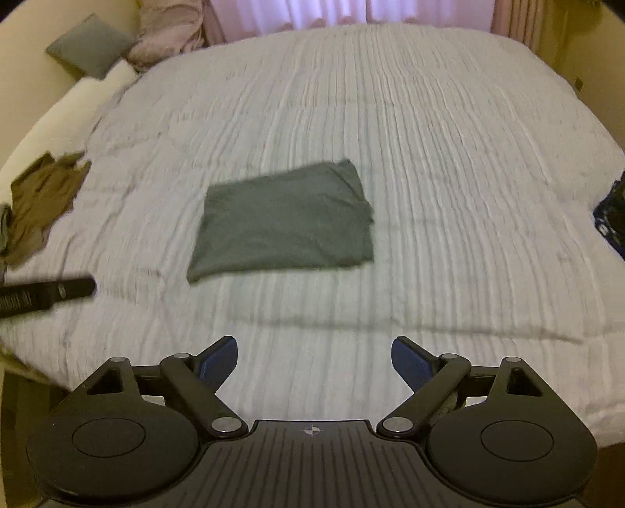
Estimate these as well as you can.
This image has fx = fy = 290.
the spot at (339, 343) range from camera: 35cm
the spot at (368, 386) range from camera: 32cm
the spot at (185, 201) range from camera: 53cm
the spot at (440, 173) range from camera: 45cm
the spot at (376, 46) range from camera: 72cm
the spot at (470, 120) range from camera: 50cm
